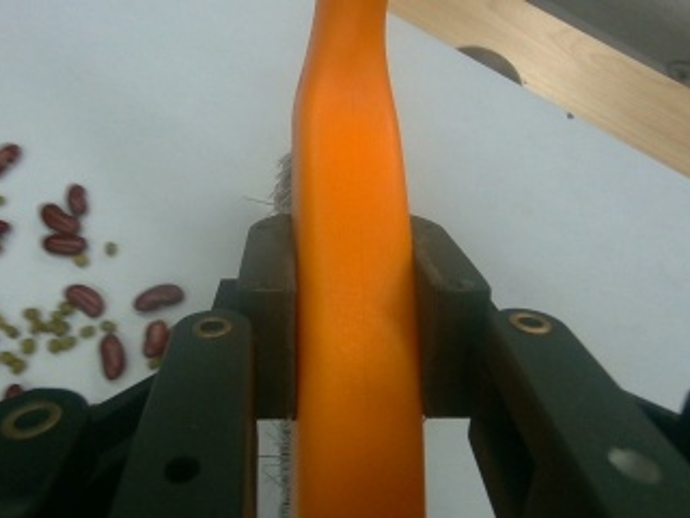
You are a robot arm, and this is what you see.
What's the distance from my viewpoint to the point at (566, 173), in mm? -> That's 245 millimetres.
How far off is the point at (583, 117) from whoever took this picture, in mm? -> That's 284 millimetres.
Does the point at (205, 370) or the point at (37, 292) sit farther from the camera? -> The point at (37, 292).
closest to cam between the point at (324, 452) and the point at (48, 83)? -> Looks like the point at (324, 452).
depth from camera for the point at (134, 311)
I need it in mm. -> Maybe 168 millimetres.
